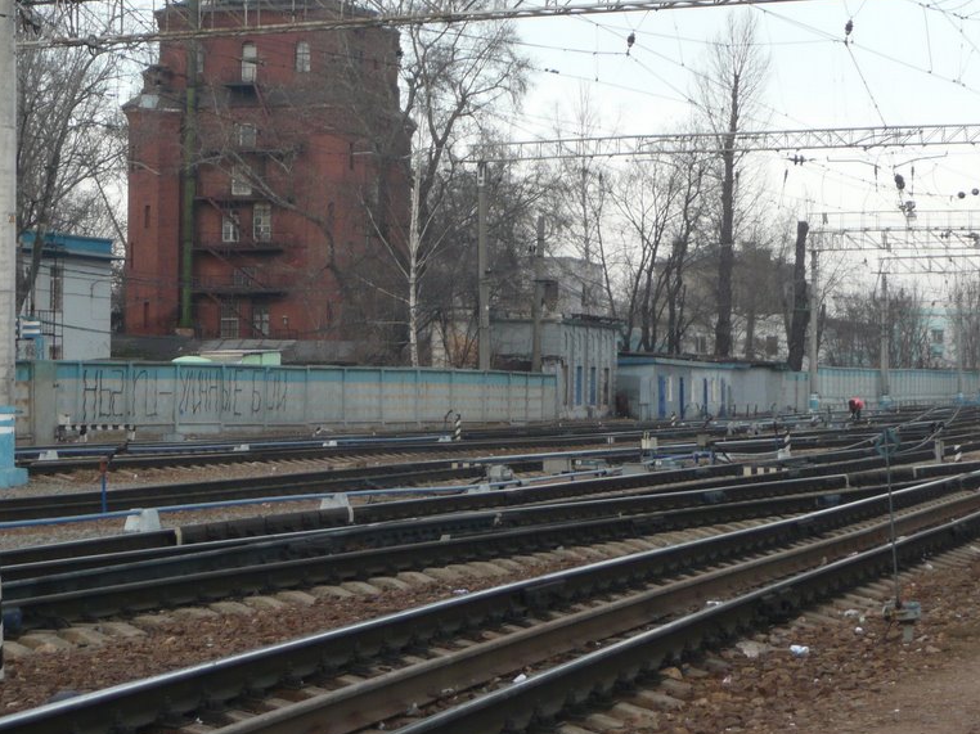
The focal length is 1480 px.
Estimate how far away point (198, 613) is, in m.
10.82
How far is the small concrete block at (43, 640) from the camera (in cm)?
953.9
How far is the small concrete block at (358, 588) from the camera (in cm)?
1226.6
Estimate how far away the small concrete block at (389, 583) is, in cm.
1264.8
